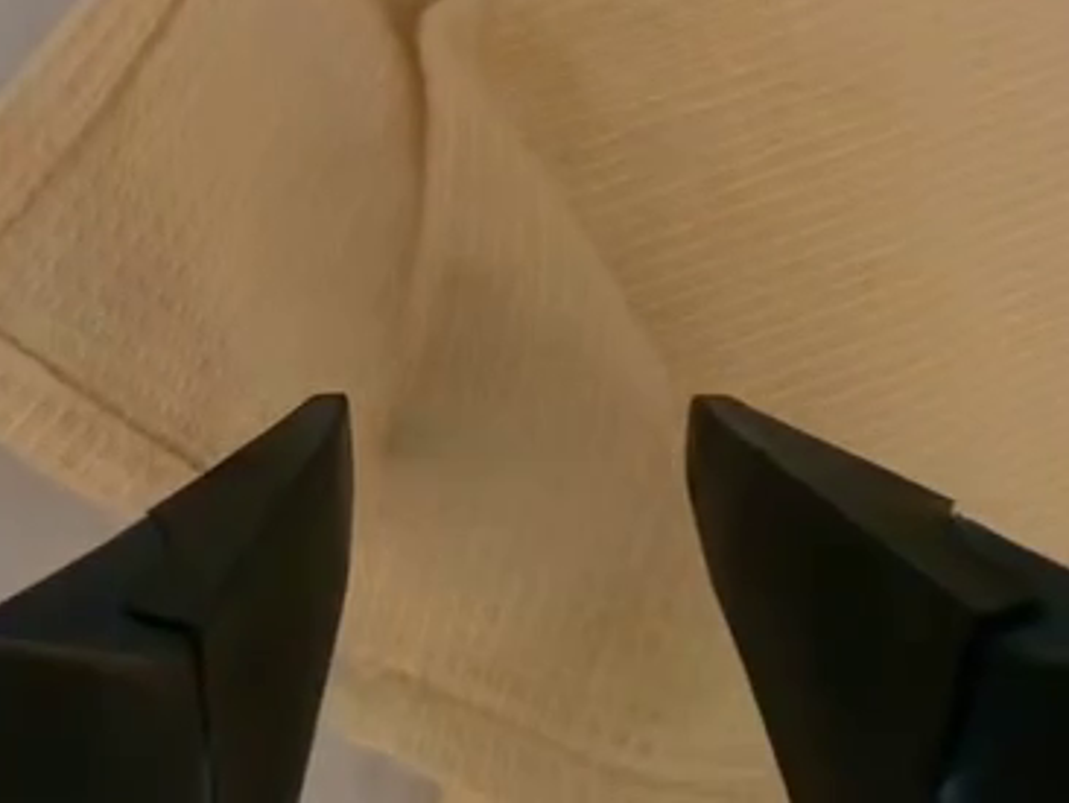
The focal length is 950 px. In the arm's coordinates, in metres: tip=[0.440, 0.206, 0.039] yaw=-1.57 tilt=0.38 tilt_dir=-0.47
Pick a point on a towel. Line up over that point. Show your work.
Towel: pixel (617, 83)
Going straight down, the gripper lands at: (473, 408)
Error right in the picture ≈ 0.022 m
Error up in the picture ≈ 0.050 m
Picture right, in the arm's axes = (cos(yaw), sin(yaw)) = (cos(-1.57), sin(-1.57)) = (0.001, -1.000)
Picture up, in the arm's axes = (-sin(yaw), cos(yaw)) = (1.000, 0.001)
Move = error right × picture right + error up × picture up = 0.022 × (0.001, -1.000) + 0.050 × (1.000, 0.001) = (0.050, -0.022) m
Target = tip + move = (0.440, 0.206) + (0.050, -0.022) = (0.490, 0.184) m
Distance to move = √(0.050² + (-0.022)²) = 0.055 m
Lined up already (within 0.02 m)? 0.055 ≥ 0.02, so no
